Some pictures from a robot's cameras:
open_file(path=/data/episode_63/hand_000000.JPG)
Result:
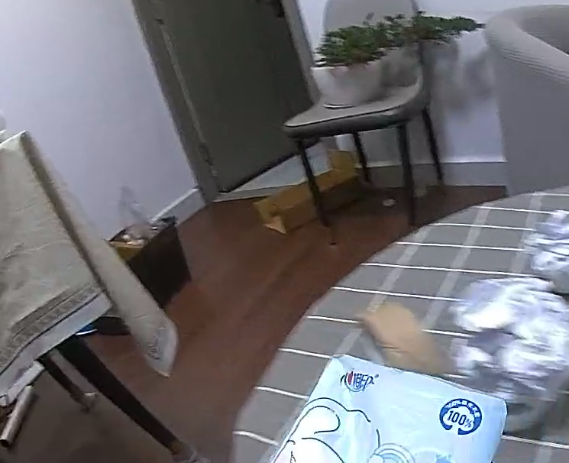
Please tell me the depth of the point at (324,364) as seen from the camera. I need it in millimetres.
roughly 255 millimetres
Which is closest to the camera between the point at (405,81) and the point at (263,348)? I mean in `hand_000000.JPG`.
the point at (263,348)
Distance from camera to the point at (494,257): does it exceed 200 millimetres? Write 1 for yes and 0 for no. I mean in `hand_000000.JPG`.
1
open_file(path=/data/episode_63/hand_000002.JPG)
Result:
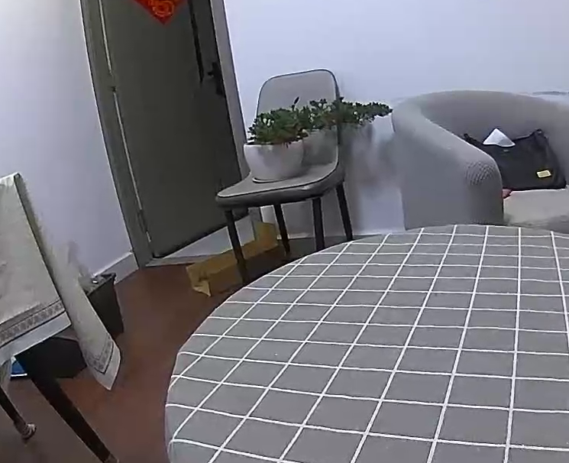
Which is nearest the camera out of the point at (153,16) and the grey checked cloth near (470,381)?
the grey checked cloth near (470,381)
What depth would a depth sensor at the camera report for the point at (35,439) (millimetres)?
roughly 1185 millimetres
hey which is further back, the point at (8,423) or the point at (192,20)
the point at (192,20)
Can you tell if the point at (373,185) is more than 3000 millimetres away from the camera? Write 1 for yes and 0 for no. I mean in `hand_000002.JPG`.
0
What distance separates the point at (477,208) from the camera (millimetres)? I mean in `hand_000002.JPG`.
roughly 994 millimetres
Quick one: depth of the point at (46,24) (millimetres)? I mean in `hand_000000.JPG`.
roughly 1749 millimetres
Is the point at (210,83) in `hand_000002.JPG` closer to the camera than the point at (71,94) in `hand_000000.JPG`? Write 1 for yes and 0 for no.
0
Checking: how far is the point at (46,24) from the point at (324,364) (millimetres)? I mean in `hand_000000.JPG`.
roughly 2117 millimetres
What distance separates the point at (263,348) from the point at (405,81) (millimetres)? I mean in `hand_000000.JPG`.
roughly 979 millimetres
